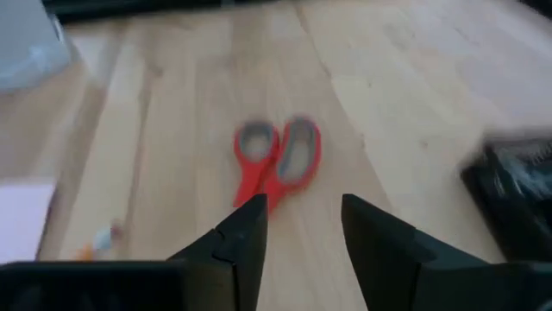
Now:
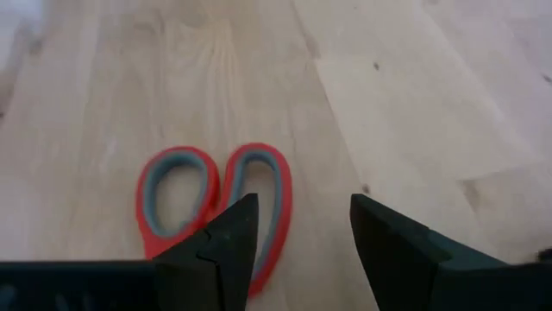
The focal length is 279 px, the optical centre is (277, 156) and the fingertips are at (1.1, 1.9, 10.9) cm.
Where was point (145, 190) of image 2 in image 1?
[240, 142]
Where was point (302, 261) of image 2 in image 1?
[330, 180]
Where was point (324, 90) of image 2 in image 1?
[336, 95]
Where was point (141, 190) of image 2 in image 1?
[238, 142]
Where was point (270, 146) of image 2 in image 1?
[308, 122]
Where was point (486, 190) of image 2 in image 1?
[433, 143]
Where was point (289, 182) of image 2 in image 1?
[319, 140]
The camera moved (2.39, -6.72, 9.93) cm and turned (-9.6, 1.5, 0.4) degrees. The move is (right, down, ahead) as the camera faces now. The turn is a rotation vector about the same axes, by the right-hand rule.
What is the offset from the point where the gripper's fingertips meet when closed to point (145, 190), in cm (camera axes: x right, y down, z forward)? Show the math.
Match in image 1: (240, 142)
Lens distortion: small
Without the rotation = (240, 142) rotated by (9.6, -1.5, -0.4) degrees = (231, 94)
Parallax in y = 94 - 190 = -96 px
Pixels from centre = 94 - 156 = -62 px
Depth = (focal length * move down - pixels from centre * move ahead) / parallax = (279 * (-6.72) - (-62) * 9.93) / (-96) = (-1874.88 - (-615.66)) / (-96) = -1259.22 / (-96) = 13.1 cm
Right of the camera = (x - centre x) * depth / focal length = (145 - 277) * 13.1 / 279 = -6.2 cm
Down from the camera = (y - centre y) * depth / focal length = (190 - 156) * 13.1 / 279 = 1.6 cm
Offset = (right, down, depth) - fingertips = (-6.2, 1.6, 13.1) - (1.1, 1.9, 10.9) = (-7.3, -0.3, 2.2) cm
Between the fingers? no
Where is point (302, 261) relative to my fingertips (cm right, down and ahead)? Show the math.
Match in image 1: (330, 180)
Lens distortion: small
Without the rotation = (330, 180) rotated by (9.6, -1.5, -0.4) degrees = (322, 133)
Parallax in y = 133 - 261 = -128 px
Pixels from centre = 133 - 156 = -23 px
Depth = (focal length * move down - pixels from centre * move ahead) / parallax = (279 * (-6.72) - (-23) * 9.93) / (-128) = (-1874.88 - (-228.39)) / (-128) = -1646.49 / (-128) = 12.9 cm
Right of the camera = (x - centre x) * depth / focal length = (302 - 277) * 12.9 / 279 = 1.2 cm
Down from the camera = (y - centre y) * depth / focal length = (261 - 156) * 12.9 / 279 = 4.9 cm
Offset = (right, down, depth) - fingertips = (1.2, 4.9, 12.9) - (1.1, 1.9, 10.9) = (0.1, 3.0, 2.0) cm
Between the fingers? no
